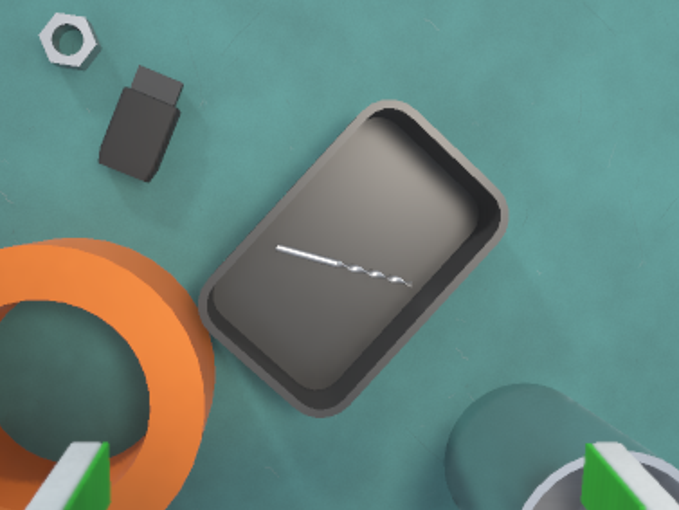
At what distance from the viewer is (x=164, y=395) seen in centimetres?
25.5

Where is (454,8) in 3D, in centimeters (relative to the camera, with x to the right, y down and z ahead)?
(4.8, -10.3, 30.2)

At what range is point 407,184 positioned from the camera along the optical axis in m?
0.30

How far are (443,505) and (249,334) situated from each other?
0.374 ft

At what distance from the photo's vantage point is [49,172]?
292 mm

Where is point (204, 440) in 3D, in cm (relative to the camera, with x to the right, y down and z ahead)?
(-5.8, 7.9, 30.6)

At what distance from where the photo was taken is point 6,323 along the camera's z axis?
0.966 feet

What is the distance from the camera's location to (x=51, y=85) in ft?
0.95

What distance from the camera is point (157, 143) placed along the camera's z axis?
28.3 cm

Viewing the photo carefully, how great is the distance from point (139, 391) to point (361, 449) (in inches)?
3.83

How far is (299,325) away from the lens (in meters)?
0.30

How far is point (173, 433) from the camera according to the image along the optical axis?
0.840 feet
